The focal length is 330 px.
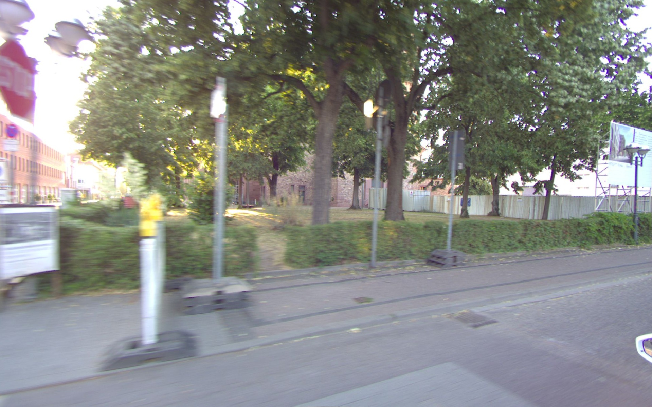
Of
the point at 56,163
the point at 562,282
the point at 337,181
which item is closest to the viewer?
the point at 562,282

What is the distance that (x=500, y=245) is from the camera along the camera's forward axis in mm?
9529

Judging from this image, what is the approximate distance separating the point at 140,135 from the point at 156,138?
0.78 m

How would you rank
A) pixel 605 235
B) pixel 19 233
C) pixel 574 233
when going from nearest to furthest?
pixel 19 233 < pixel 574 233 < pixel 605 235

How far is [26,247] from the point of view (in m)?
4.34

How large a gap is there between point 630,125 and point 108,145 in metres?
27.9

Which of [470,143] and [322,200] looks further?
[470,143]

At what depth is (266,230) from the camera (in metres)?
11.4

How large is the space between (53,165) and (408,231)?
224ft

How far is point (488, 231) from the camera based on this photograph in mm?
9293

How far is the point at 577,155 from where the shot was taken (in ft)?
79.4

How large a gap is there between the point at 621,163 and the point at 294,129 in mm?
15021

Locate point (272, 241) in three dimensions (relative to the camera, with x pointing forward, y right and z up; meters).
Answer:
(8.78, -1.48, -0.91)

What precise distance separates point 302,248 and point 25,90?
4.62 metres

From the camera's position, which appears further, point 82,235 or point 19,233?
point 82,235

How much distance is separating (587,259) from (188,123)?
37.8 feet

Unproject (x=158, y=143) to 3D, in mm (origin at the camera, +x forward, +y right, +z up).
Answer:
(16770, -8510, 3026)

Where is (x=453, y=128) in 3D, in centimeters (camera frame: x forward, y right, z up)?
(761, 283, 169)

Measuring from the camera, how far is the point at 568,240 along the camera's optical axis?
1115cm

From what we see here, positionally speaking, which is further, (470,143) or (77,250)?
(470,143)

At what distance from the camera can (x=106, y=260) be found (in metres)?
5.22

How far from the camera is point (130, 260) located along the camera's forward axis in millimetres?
5184

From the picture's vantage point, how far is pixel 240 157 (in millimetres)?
30212
